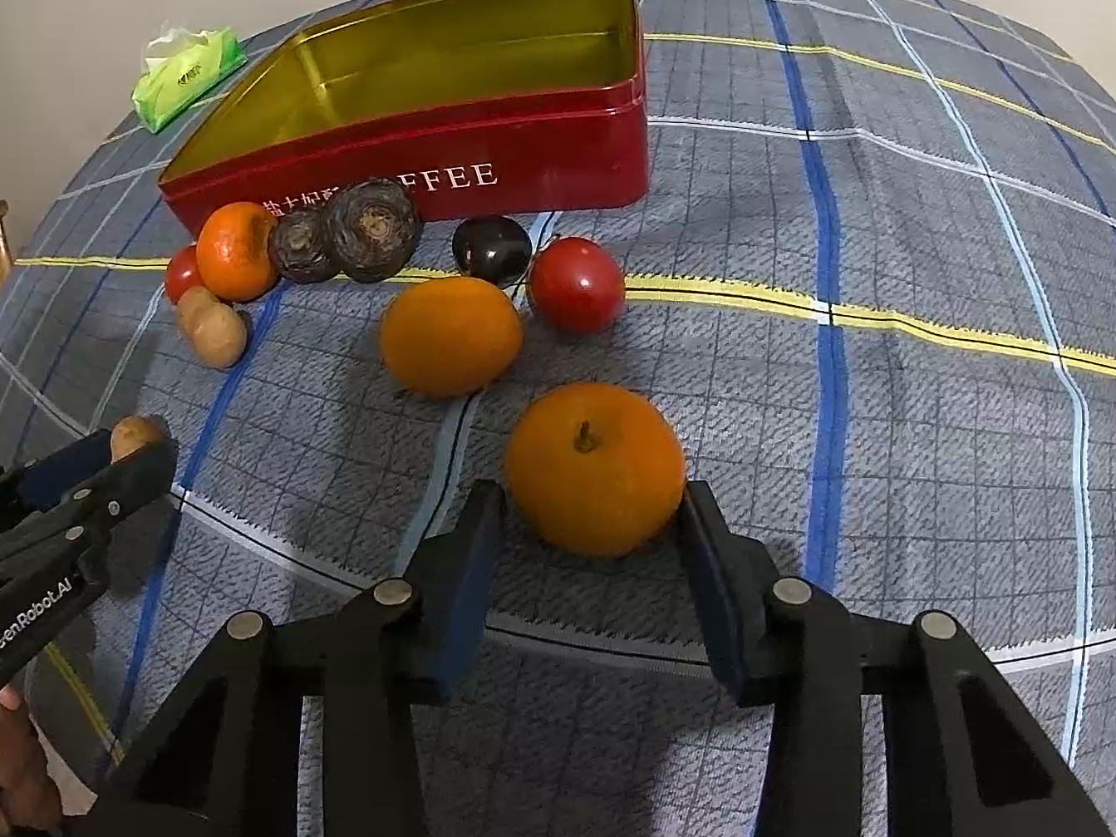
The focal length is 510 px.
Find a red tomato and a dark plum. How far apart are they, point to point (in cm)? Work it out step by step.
Red tomato: pixel (577, 296), depth ≈ 14.3 cm
Dark plum: pixel (491, 248), depth ≈ 15.7 cm
Offset across the image ≈ 3.3 cm
Depth offset = 15.7 − 14.3 = 1.4 cm
Straight-line distance = √(offset across the image² + depth offset²) = √(3.3² + 1.4²) = 3.6 cm
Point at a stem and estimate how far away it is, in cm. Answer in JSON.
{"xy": [586, 440], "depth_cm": 10.6}
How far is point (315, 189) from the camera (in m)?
0.18
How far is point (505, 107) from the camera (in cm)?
15.3
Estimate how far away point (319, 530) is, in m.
0.13
